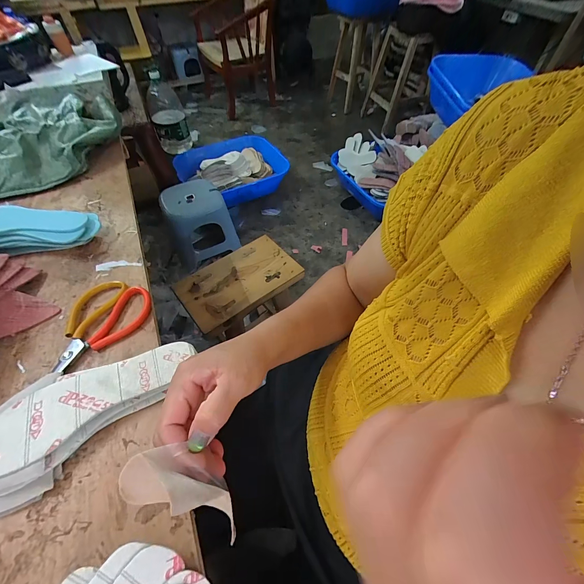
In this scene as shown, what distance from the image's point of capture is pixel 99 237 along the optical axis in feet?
1.667

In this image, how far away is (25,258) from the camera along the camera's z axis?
47.6 cm

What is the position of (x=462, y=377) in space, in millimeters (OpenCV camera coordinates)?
(117, 58, 194)

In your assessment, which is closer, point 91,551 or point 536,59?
point 91,551

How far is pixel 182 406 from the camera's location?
218 mm

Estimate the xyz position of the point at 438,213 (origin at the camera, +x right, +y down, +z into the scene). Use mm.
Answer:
(110, -59, 212)

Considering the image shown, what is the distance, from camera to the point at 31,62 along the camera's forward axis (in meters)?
0.856

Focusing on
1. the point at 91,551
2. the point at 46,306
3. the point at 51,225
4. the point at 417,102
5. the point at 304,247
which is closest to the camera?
the point at 91,551

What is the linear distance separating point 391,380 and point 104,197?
63.8 centimetres

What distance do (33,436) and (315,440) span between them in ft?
0.957

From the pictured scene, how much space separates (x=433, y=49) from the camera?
2020mm

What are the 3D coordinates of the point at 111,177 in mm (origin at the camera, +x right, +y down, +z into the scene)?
(-395, -251, 619)

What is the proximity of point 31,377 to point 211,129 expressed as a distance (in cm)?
245.0

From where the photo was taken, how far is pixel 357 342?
0.848 ft

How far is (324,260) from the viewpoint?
4.657 ft

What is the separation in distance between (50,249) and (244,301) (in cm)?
39.8

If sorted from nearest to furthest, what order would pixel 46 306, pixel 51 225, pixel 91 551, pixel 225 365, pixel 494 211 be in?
pixel 494 211
pixel 225 365
pixel 91 551
pixel 46 306
pixel 51 225

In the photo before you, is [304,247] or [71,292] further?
[304,247]

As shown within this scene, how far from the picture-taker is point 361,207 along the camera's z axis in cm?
168.3

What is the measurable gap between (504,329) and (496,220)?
6.7cm

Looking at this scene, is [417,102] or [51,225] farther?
[417,102]

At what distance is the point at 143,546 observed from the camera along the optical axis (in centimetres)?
23.1

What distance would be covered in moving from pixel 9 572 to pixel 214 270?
640 mm
